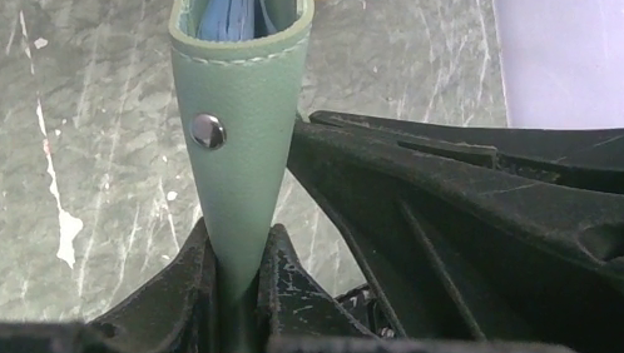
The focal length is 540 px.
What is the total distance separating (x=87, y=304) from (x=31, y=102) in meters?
0.143

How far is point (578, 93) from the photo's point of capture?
740mm

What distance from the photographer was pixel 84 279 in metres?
0.364

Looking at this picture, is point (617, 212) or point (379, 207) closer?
point (617, 212)

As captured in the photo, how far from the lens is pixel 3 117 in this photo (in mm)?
329

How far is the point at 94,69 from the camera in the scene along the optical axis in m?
0.369

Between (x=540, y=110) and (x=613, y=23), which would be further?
(x=540, y=110)

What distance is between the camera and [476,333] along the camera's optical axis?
0.119 metres

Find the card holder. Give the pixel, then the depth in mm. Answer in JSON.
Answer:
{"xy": [241, 118], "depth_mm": 88}

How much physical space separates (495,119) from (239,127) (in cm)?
69.3

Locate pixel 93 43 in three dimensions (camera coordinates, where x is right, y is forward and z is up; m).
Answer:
(-0.155, 0.369, 0.094)

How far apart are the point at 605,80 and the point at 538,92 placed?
3.45 inches

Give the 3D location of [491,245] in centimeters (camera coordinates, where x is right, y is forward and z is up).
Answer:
(3.7, 11.5, -1.4)

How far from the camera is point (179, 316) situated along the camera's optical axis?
0.081 meters

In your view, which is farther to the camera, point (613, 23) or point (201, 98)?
point (613, 23)

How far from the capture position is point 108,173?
1.236ft

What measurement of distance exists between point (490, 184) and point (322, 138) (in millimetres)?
41

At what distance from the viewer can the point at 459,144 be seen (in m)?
0.121
